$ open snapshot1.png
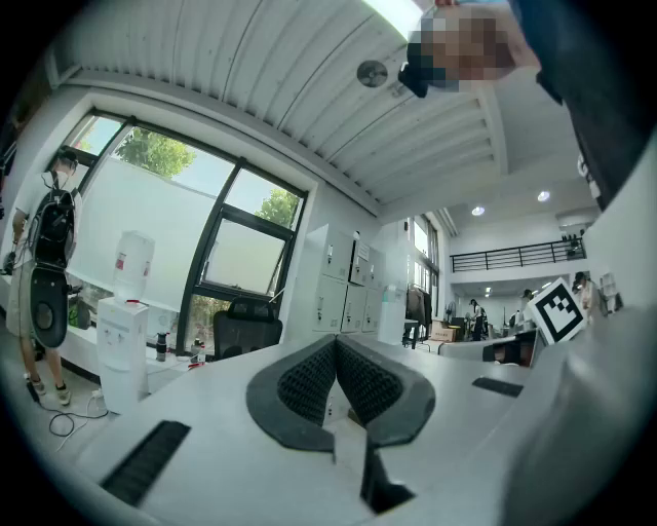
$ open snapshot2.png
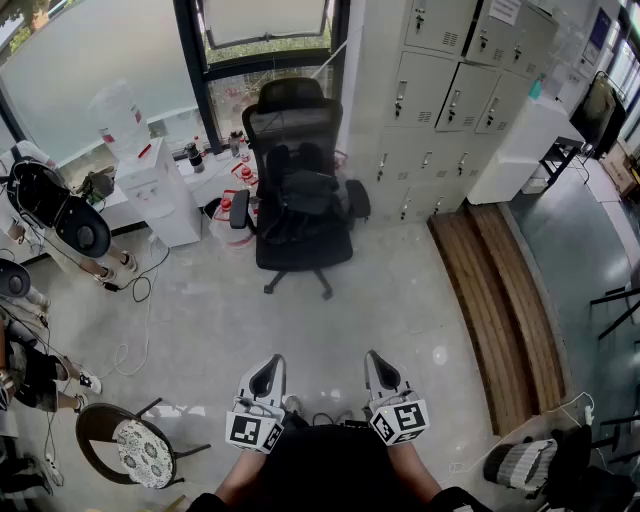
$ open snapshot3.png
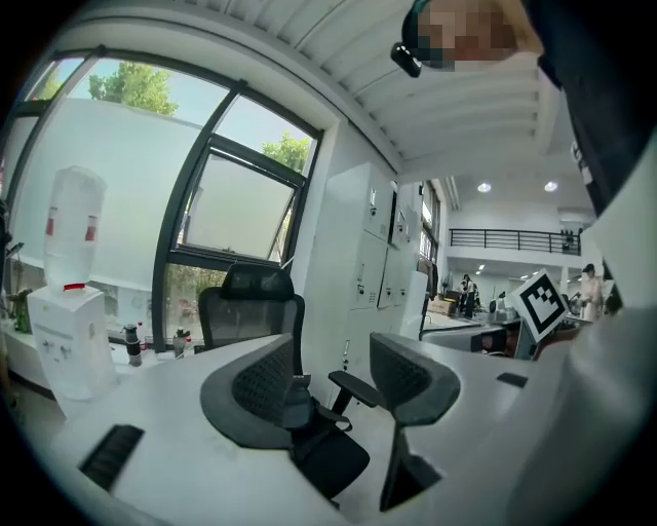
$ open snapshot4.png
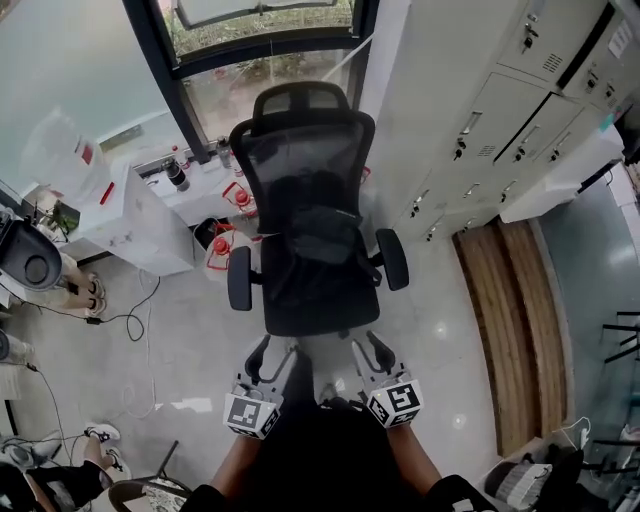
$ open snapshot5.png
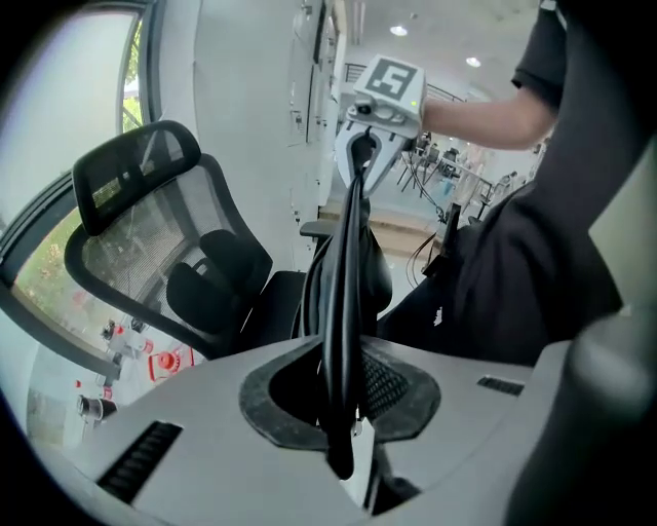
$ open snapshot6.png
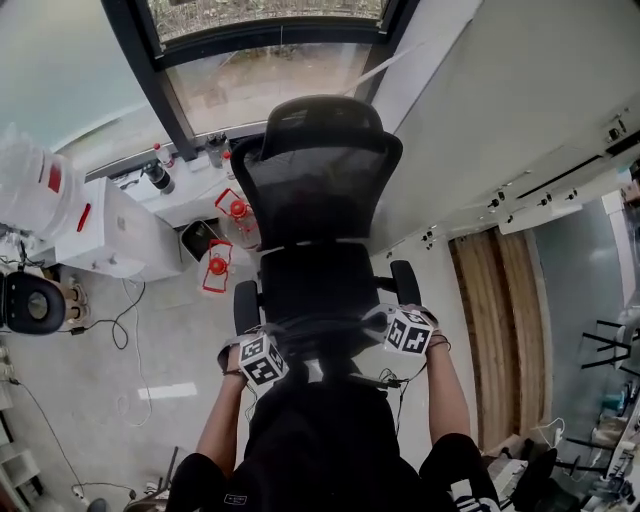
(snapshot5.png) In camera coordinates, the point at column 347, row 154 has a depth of 0.20 m.
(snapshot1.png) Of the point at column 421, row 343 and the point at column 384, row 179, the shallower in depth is the point at column 384, row 179.
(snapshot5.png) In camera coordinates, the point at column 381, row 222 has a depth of 1.72 m.
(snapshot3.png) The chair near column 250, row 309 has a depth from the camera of 0.66 m.
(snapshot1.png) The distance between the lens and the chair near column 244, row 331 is 0.99 m.
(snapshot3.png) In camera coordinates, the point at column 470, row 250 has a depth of 5.15 m.
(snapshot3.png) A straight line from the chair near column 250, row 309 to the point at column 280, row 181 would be 1.11 m long.
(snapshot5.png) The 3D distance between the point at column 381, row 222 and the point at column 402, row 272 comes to 0.62 m.
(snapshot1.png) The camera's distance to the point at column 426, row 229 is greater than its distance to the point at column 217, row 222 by 3.93 m.
